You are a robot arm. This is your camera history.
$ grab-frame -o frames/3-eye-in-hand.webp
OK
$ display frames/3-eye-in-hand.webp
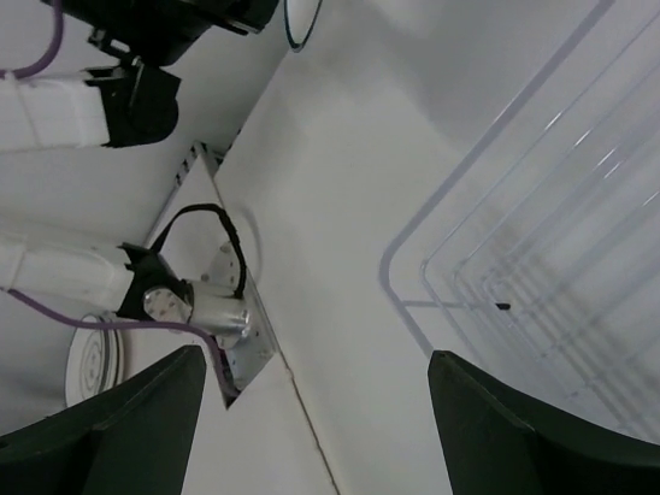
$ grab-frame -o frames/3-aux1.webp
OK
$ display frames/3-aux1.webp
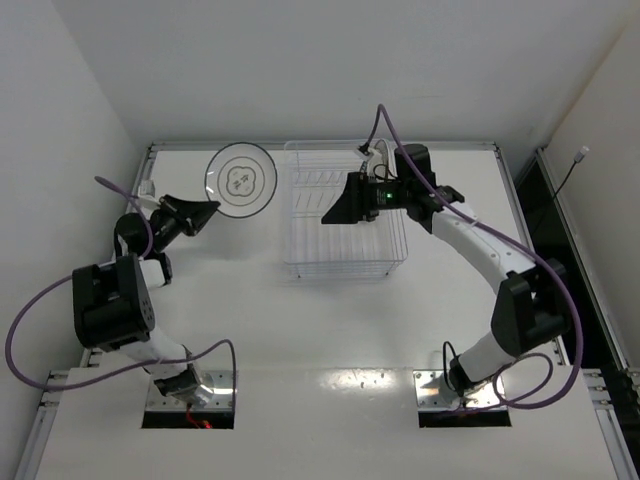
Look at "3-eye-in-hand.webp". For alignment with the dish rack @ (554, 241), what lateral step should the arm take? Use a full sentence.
Laterally, the dish rack @ (554, 241) lies away from the gripper tips by 6.7 inches right.
